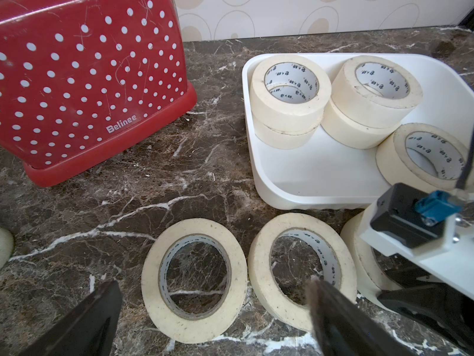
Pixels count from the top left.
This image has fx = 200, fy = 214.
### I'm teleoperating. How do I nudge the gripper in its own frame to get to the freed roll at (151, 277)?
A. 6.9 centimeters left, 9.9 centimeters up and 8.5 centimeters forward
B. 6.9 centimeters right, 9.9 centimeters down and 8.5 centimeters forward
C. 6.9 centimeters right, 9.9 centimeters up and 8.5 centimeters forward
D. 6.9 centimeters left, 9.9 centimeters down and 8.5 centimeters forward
D

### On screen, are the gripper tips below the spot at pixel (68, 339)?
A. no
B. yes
A

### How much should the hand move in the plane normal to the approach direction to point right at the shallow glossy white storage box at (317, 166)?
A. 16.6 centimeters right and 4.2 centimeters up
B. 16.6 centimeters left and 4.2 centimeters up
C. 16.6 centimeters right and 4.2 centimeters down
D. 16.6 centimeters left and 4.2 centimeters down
C

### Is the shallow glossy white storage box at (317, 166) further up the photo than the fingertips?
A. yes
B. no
A

